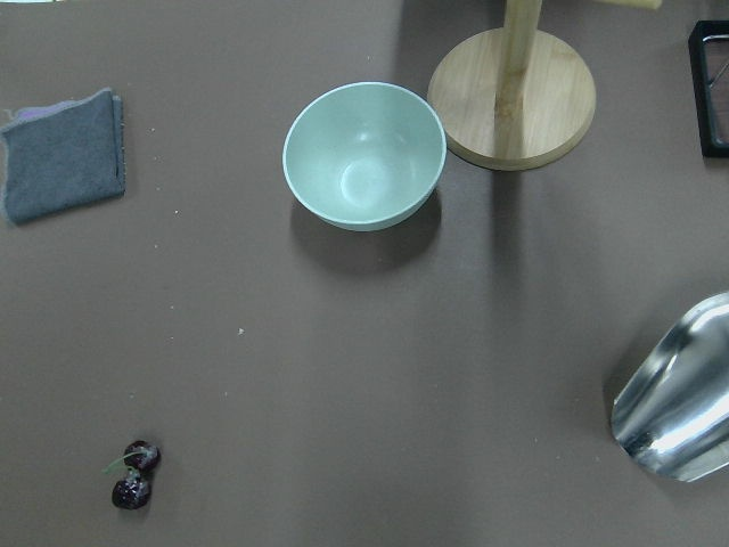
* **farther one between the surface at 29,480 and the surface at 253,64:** the surface at 253,64
